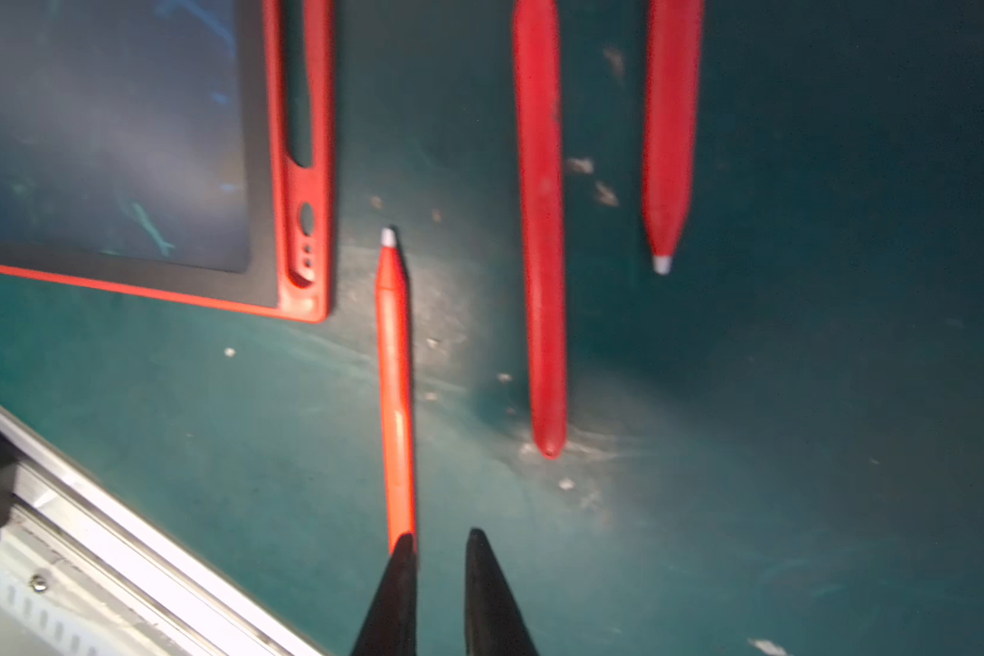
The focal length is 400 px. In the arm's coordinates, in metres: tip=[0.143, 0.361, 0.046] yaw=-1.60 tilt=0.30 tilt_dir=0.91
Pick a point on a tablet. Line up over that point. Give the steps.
Tablet: pixel (77, 139)
Where the gripper would land: (462, 471)
Gap right in the image: about -0.123 m
Gap up in the image: about 0.093 m
Image right, in the arm's axes = (cos(yaw), sin(yaw)) = (cos(-1.60), sin(-1.60)) = (-0.029, -1.000)
Image up, in the arm's axes = (-sin(yaw), cos(yaw)) = (1.000, -0.029)
Move = gap right * image right + gap up * image up = -0.123 * (-0.029, -1.000) + 0.093 * (1.000, -0.029) = (0.097, 0.120) m
Goal = tip + move = (0.143, 0.361) + (0.097, 0.120) = (0.240, 0.481) m
Length of the move = sqrt(0.097^2 + 0.120^2) = 0.154 m
Lined up before the move (within 0.02 m)? 0.154 >= 0.02, so no
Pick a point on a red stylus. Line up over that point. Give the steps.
Red stylus: pixel (678, 107)
Where the gripper would land: (462, 471)
Gap right in the image: about 0.045 m
Gap up in the image: about 0.094 m
Image right, in the arm's axes = (cos(yaw), sin(yaw)) = (cos(-1.60), sin(-1.60)) = (-0.029, -1.000)
Image up, in the arm's axes = (-sin(yaw), cos(yaw)) = (1.000, -0.029)
Move = gap right * image right + gap up * image up = 0.045 * (-0.029, -1.000) + 0.094 * (1.000, -0.029) = (0.093, -0.048) m
Goal = tip + move = (0.143, 0.361) + (0.093, -0.048) = (0.236, 0.313) m
Length of the move = sqrt(0.093^2 + (-0.048)^2) = 0.105 m
Lined up before the move (within 0.02 m)? 0.105 >= 0.02, so no
